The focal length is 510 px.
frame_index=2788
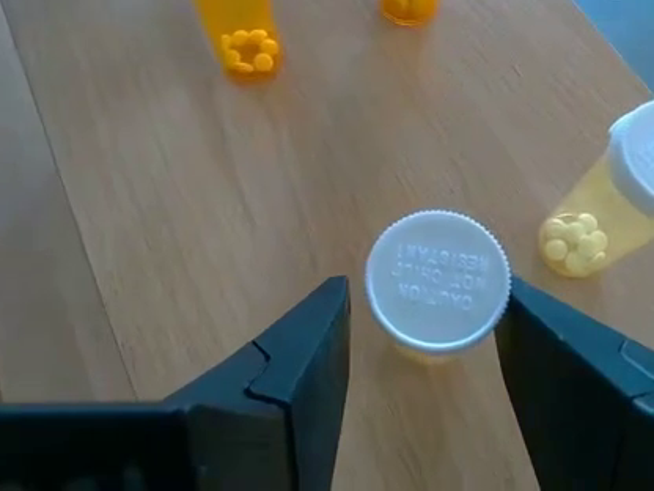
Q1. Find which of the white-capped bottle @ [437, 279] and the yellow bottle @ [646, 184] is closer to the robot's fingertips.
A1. Pretty sure it's the white-capped bottle.

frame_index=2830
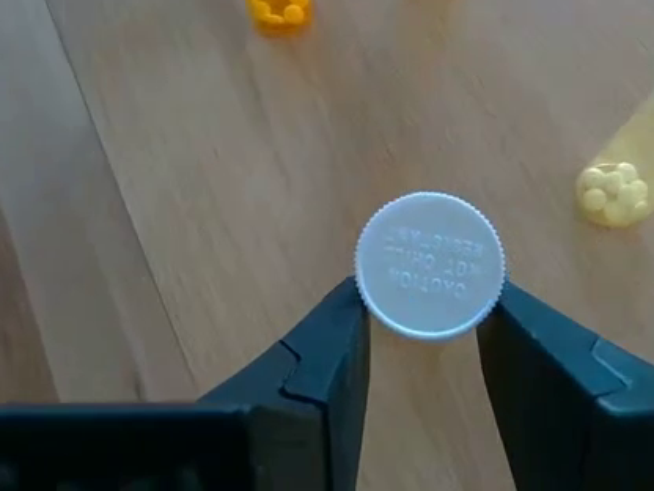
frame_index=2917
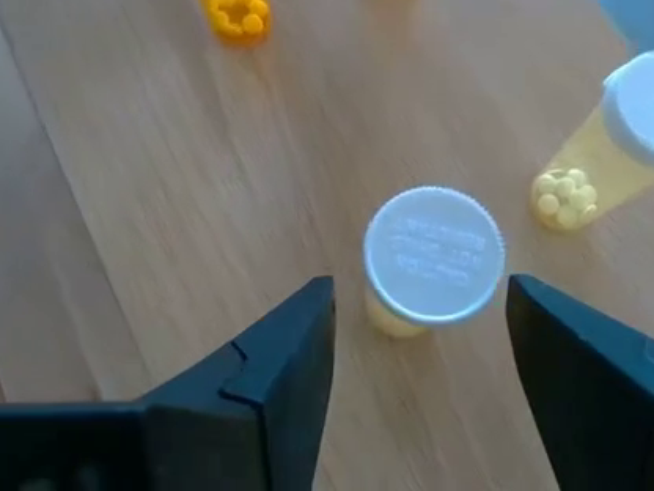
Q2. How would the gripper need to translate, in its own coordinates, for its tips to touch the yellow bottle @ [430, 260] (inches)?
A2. The fingertips need to go 0.1 in to the left, 0.5 in up and 0.3 in back.

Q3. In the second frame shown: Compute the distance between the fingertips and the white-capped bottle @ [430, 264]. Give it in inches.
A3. Something like 0.8 in.

